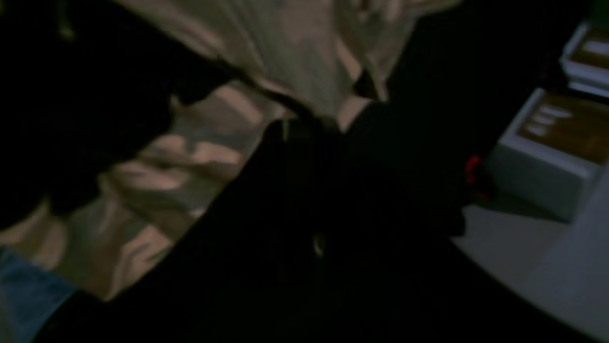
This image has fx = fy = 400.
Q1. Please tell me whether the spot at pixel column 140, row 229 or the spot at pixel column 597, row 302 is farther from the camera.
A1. spot at pixel column 597, row 302

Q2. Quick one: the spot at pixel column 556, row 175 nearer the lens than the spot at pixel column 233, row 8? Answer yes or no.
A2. No

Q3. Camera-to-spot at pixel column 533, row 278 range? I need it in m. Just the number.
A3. 1.44

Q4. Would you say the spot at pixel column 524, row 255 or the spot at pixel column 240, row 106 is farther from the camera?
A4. spot at pixel column 524, row 255

